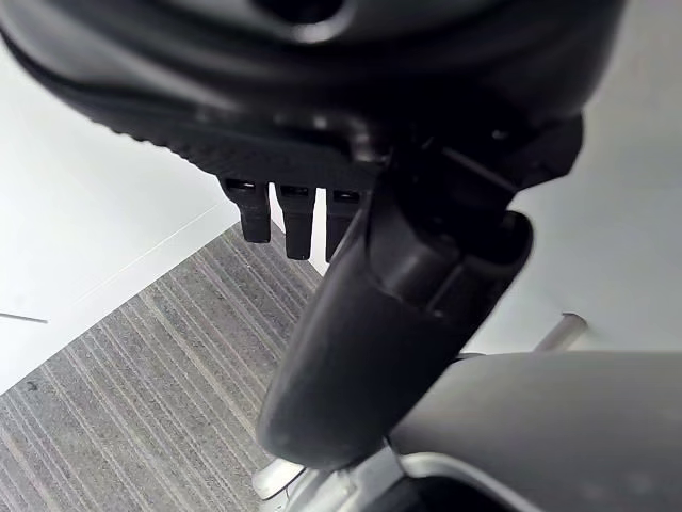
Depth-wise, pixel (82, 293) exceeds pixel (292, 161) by 50cm.
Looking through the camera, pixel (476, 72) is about 4cm away.
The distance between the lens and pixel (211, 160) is 7cm.
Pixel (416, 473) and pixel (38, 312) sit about 70cm from each other.
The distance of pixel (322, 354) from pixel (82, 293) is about 69cm.
